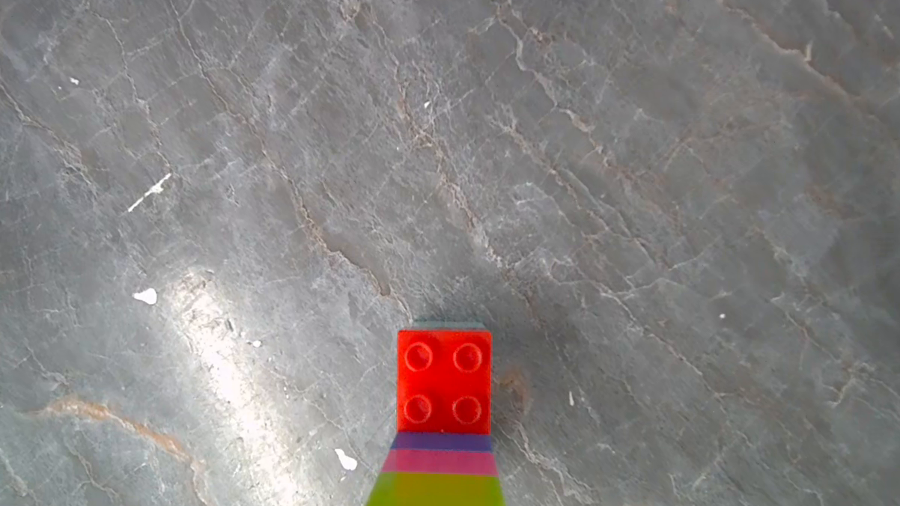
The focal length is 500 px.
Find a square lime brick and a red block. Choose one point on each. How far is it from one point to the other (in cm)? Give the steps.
Square lime brick: pixel (446, 498), depth ≈ 11.6 cm
Red block: pixel (446, 358), depth ≈ 17.0 cm
Gap across the image ≈ 2.7 cm
Depth gap = 17.0 − 11.6 = 5.4 cm
Straight-line distance = √(gap across the image² + depth gap²) = √(2.7² + 5.4²) = 6.0 cm
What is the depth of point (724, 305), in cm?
21.5
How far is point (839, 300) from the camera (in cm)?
21.2
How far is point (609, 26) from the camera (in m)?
0.213
